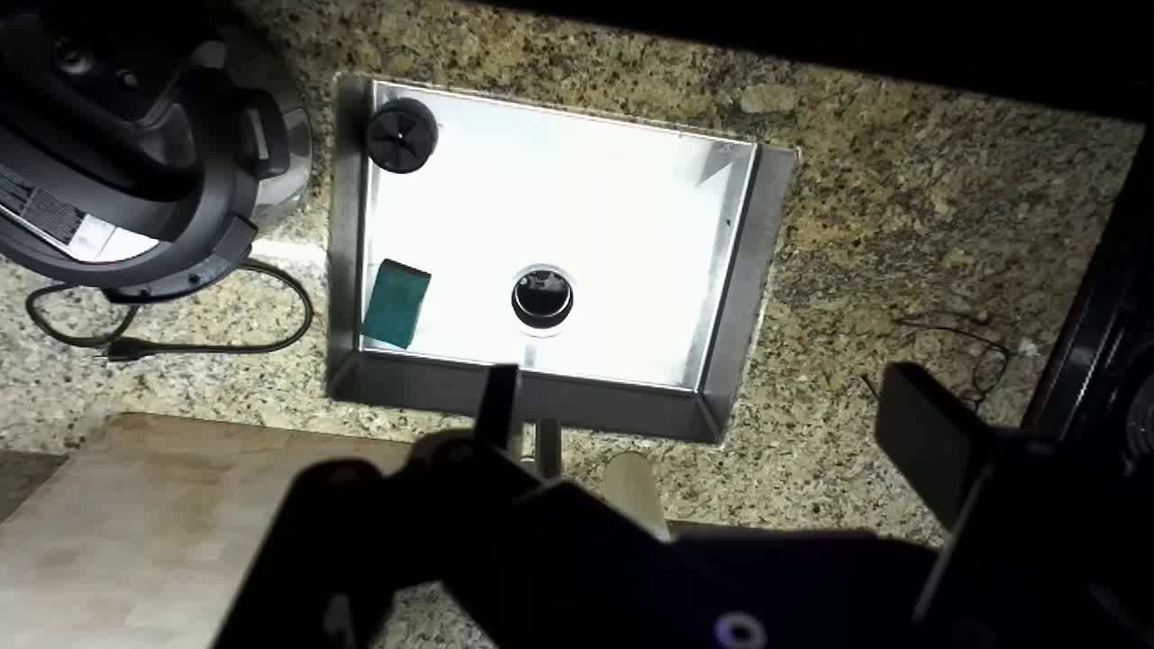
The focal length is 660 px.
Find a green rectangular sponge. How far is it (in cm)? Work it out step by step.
Location: (397, 303)
Edges: (384, 342), (407, 265)
Apparent size = sqrt((407 - 384)^2 + (342 - 265)^2) = 80 px
Real size ≈ 12.0 cm
Distance from the camera = focal length * real size / apparent size = 660 * 12.0 / 80 = 99.0 cm
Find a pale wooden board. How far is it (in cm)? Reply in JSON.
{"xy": [136, 541], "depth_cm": 65.9}
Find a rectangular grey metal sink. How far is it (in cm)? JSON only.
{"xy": [745, 271], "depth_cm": 87.9}
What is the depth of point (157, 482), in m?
0.736
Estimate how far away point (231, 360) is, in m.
0.813
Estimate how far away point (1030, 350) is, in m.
0.857
